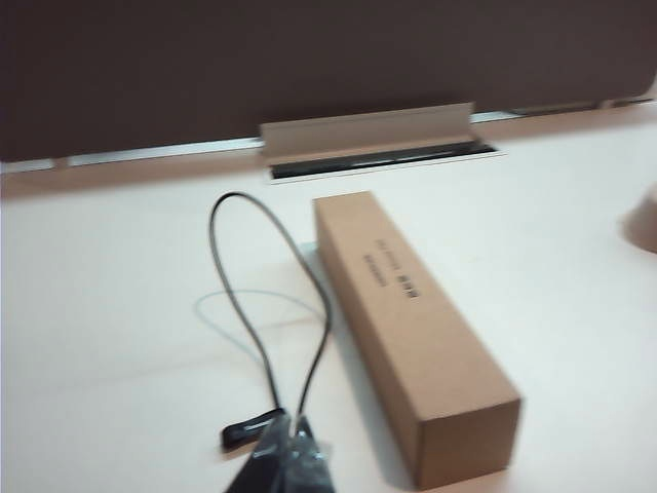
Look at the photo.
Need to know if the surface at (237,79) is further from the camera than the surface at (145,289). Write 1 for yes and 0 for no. 1
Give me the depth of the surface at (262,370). 379 mm.
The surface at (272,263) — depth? 506 mm.
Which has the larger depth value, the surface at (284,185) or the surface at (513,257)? The surface at (284,185).
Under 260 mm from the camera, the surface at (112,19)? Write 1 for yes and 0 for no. 0
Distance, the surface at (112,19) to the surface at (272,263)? 413 mm.
